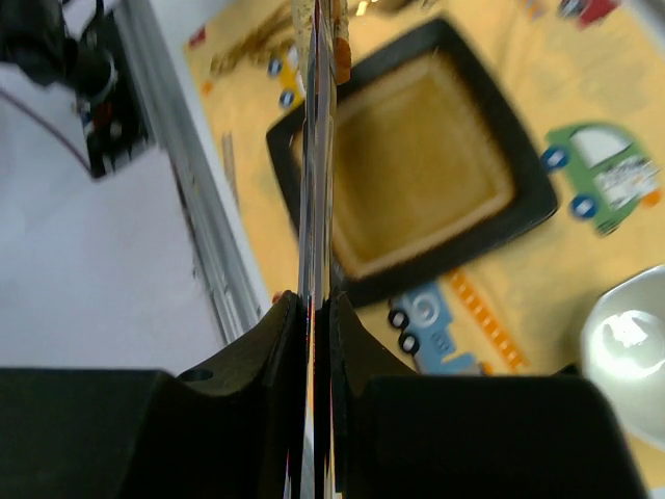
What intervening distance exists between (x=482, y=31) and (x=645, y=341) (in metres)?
0.269

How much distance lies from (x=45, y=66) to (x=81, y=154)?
129 mm

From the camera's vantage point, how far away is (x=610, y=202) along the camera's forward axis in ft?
0.950

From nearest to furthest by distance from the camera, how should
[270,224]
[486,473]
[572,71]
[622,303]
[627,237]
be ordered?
[486,473]
[622,303]
[627,237]
[572,71]
[270,224]

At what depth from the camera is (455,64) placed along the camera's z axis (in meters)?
0.327

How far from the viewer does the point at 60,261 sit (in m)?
0.521

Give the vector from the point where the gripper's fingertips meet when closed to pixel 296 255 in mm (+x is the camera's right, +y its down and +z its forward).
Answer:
(-28, -17, 236)

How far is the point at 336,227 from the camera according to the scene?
1.201 feet

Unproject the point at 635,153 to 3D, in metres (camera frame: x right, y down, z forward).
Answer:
(0.216, -0.073, 0.287)

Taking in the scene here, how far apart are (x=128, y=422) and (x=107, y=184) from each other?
0.553 m

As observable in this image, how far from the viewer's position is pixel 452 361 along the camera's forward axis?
0.319 m

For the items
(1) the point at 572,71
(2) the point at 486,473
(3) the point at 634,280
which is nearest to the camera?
(2) the point at 486,473

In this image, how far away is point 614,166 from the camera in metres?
0.291

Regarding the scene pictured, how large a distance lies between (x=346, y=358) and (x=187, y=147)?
0.436 metres

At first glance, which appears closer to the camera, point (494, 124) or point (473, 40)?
point (494, 124)

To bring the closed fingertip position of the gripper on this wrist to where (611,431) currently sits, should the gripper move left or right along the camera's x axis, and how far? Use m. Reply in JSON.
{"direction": "right", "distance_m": 0.028}

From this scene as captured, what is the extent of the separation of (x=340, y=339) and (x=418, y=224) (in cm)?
25.3

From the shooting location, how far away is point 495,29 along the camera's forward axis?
0.337 meters

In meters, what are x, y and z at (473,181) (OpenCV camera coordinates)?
(0.111, -0.059, 0.322)

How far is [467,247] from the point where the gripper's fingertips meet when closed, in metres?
0.188

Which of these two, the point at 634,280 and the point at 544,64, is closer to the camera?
the point at 634,280

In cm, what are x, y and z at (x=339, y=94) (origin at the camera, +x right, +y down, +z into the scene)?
(0.6, -14.6, 36.7)

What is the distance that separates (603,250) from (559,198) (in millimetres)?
48

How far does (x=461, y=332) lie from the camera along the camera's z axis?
0.319m

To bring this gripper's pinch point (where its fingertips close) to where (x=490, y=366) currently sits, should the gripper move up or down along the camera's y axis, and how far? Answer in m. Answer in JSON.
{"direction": "down", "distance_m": 0.067}

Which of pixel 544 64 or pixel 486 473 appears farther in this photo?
pixel 544 64

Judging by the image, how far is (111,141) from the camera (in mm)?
510
